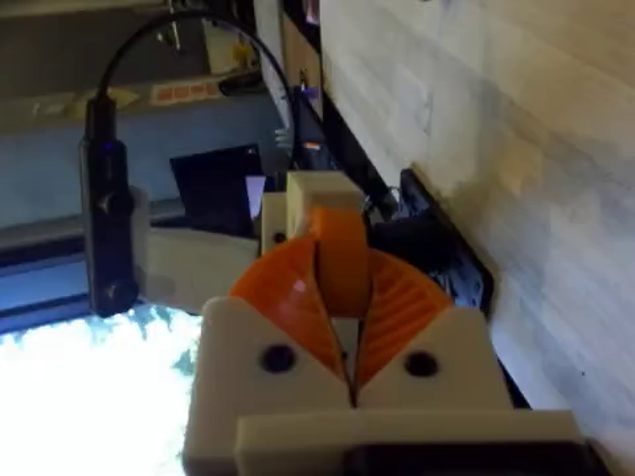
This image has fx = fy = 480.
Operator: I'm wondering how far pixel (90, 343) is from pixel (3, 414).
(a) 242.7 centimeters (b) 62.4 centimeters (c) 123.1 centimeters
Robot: (b) 62.4 centimeters
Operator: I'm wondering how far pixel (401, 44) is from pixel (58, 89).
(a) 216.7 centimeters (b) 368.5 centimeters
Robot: (b) 368.5 centimeters
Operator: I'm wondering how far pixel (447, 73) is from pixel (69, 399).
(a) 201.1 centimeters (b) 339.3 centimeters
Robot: (b) 339.3 centimeters
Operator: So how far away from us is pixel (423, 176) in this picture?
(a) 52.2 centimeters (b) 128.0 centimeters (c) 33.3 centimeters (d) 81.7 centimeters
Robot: (a) 52.2 centimeters
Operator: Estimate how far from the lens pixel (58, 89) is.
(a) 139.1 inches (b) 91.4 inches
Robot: (a) 139.1 inches
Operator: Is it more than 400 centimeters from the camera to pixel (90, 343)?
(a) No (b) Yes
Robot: (a) No
